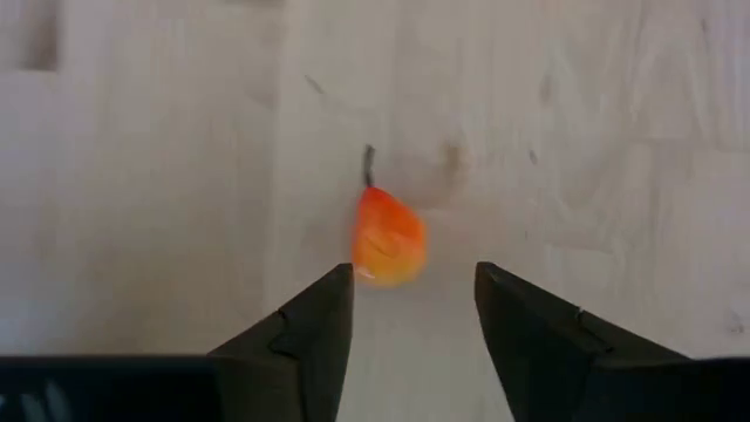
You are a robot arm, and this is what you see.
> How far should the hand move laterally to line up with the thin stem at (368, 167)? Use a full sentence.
Lining my fingers up with the thin stem at (368, 167) takes a sideways move of 1.4 centimetres left.
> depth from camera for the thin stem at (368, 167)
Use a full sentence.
The thin stem at (368, 167) lies at roughly 15.8 centimetres from the camera.
